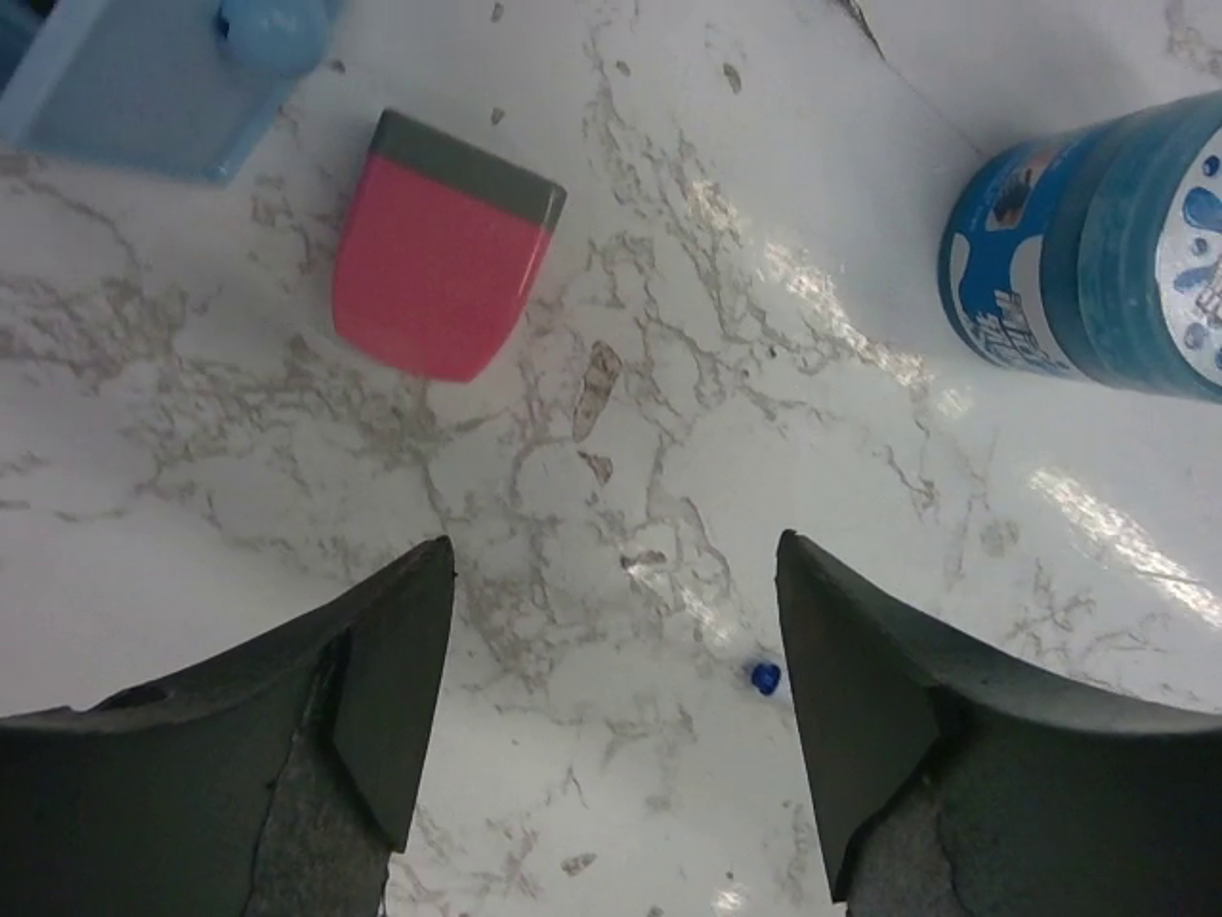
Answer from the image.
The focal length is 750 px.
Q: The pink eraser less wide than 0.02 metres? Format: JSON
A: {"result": false}
